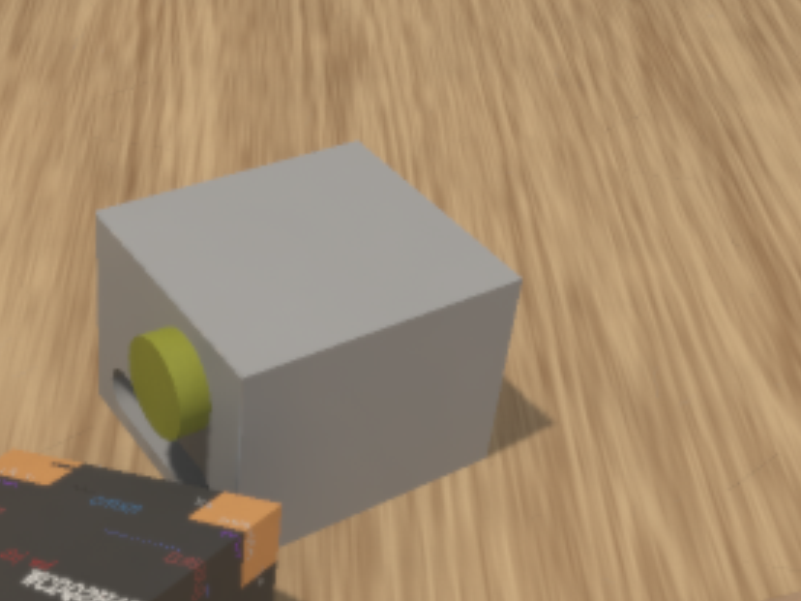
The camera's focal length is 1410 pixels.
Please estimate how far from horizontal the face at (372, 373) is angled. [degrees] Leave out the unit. 90
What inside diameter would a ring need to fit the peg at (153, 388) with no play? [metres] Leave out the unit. 0.02
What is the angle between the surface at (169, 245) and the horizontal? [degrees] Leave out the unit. 0
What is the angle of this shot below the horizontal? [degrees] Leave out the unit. 37
